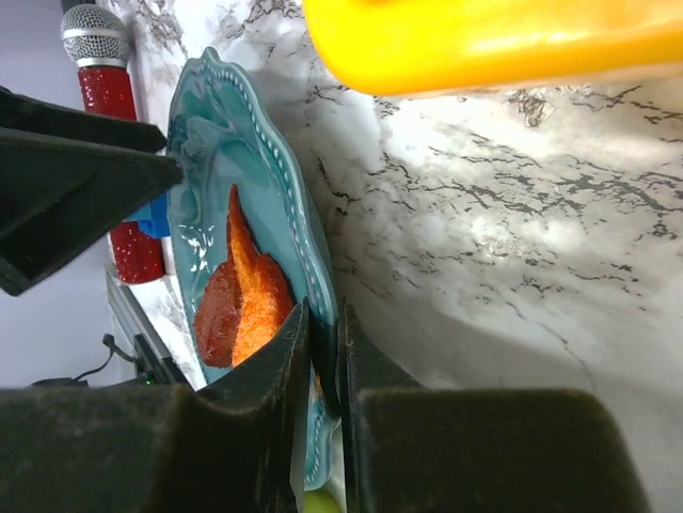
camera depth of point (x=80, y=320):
67 cm
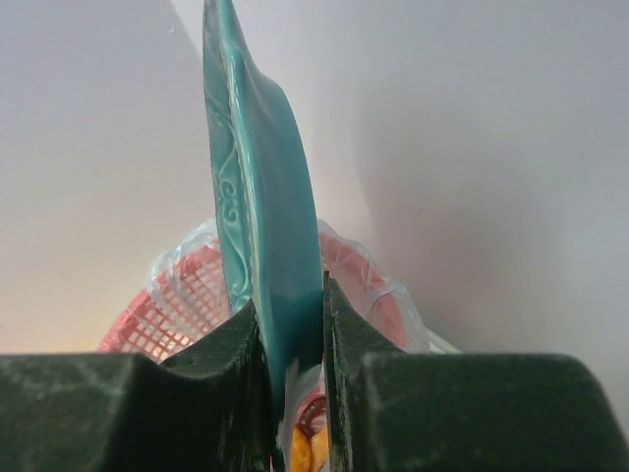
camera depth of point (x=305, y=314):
12 cm
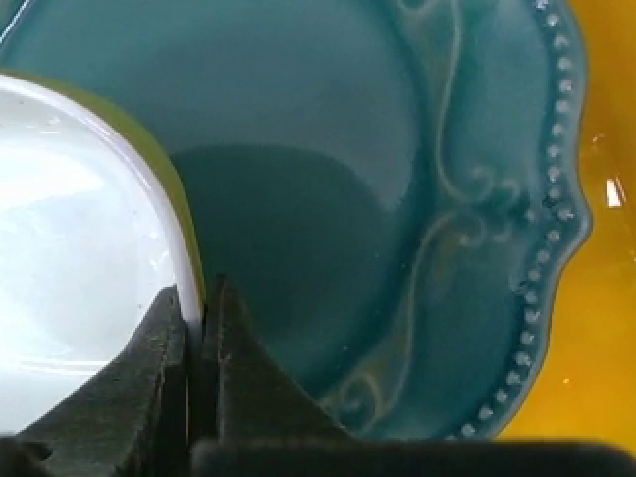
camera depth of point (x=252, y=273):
20 cm
